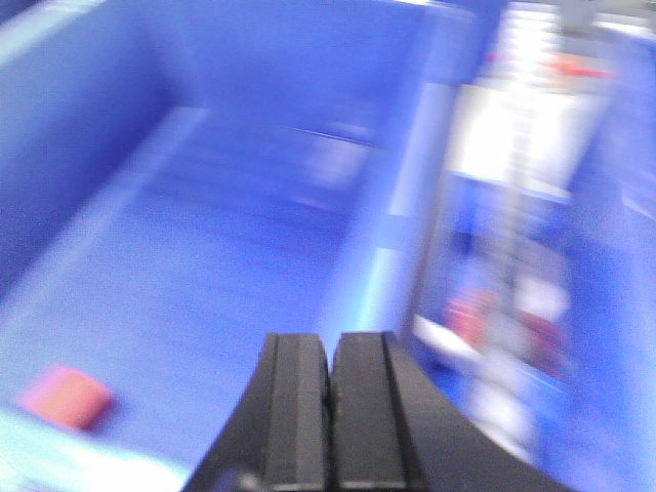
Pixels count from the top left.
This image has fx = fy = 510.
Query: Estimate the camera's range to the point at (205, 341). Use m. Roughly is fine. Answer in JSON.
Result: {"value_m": 0.41}
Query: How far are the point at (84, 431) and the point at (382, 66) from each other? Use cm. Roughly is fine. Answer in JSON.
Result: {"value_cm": 42}
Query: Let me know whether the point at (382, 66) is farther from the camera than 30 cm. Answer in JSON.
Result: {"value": true}
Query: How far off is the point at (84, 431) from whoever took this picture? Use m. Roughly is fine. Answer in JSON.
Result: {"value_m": 0.35}
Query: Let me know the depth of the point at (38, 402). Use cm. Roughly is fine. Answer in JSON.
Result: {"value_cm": 37}
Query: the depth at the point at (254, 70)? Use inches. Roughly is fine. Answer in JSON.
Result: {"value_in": 22}
